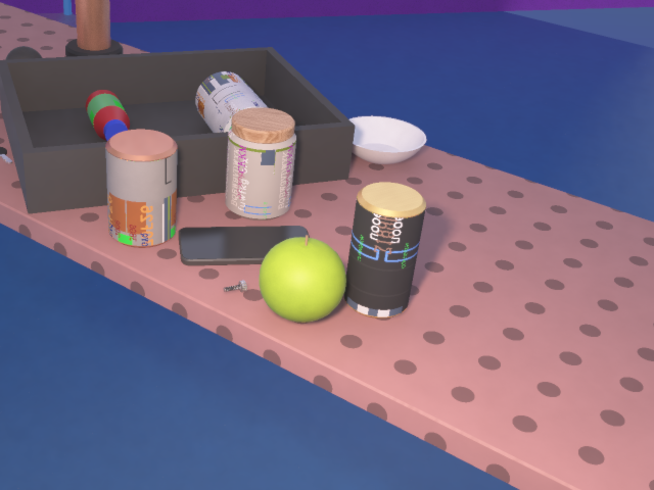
Operator: How far away from the viewer does the bottle @ (106, 113) sit?
Robot: 1107 mm.
Operator: Is the phone @ (232, 243) more remote from the camera than the bowl @ (385, 139)? Reply YES or NO.
Robot: NO.
Operator: Which lies at a shorter distance from the camera: pixel (157, 70) or the can @ (141, 188)?
Robot: The can @ (141, 188).
Operator: How far into the scene is pixel (586, 411), counting from the camera?
Robot: 769 mm.
Operator: distance pixel (479, 394) and the can @ (141, 188)
Robot: 394 mm.
Operator: Determine the distance from the bowl @ (385, 139) to the bottle @ (106, 113).
Robot: 384 mm.
